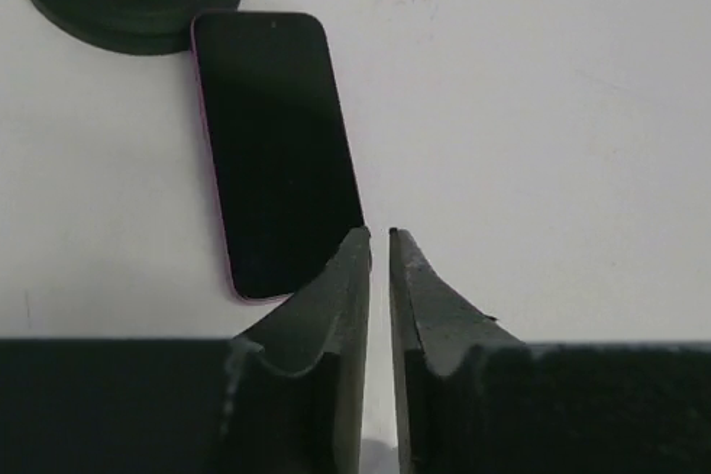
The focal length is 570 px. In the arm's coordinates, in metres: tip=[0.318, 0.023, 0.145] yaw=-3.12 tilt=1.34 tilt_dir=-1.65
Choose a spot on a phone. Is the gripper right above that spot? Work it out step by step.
Phone: at (270, 97)
Where the gripper would land: (267, 326)
Error right in the image ≈ -0.012 m
Error up in the image ≈ 0.112 m
Image right, in the arm's axes = (cos(yaw), sin(yaw)) = (cos(-3.12), sin(-3.12)) = (-1.000, -0.022)
Image up, in the arm's axes = (-sin(yaw), cos(yaw)) = (0.022, -1.000)
Move = error right × image right + error up × image up = -0.012 × (-1.000, -0.022) + 0.112 × (0.022, -1.000) = (0.014, -0.112) m
Goal = tip + move = (0.318, 0.023) + (0.014, -0.112) = (0.332, -0.089) m
Length of the move = √(0.014² + (-0.112)²) = 0.113 m
Lined up (within 0.02 m)? 0.113 ≥ 0.02, so no
